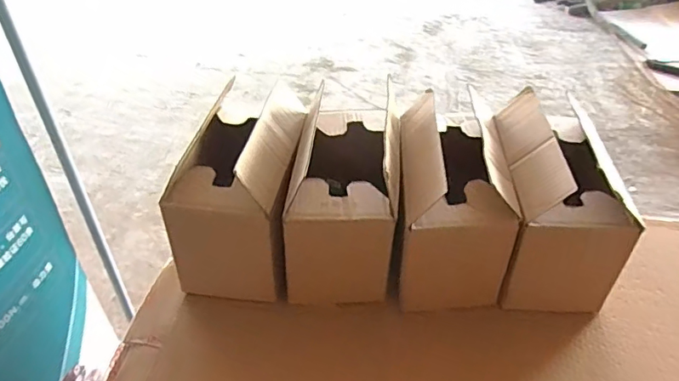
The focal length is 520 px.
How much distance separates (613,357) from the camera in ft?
2.087

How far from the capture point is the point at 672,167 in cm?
223.6

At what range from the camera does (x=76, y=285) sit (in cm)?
92.3

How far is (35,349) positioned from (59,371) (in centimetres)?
8.8

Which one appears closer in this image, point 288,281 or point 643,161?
point 288,281

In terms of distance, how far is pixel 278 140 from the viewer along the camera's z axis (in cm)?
65.4

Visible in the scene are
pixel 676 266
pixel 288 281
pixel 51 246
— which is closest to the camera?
pixel 288 281

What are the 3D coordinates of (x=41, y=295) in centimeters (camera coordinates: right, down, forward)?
(-47.9, 16.9, 83.1)

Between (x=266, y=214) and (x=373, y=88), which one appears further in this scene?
(x=373, y=88)

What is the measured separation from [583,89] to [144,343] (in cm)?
261.4

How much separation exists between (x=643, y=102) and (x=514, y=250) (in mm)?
2145

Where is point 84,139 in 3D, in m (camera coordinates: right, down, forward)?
(-1.178, -0.234, 2.395)

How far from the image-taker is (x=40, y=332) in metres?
0.849

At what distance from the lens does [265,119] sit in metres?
0.650

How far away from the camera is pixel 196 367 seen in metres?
0.631

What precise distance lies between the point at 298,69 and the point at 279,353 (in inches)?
89.94

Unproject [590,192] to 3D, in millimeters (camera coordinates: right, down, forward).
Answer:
(308, 3, 636)

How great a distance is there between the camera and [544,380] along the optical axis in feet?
2.034

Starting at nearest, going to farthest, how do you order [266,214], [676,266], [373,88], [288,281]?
[266,214], [288,281], [676,266], [373,88]

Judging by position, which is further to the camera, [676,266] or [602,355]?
[676,266]

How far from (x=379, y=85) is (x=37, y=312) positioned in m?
2.083

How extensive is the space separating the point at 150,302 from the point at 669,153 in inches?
91.97

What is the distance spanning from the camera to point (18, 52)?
2.330ft
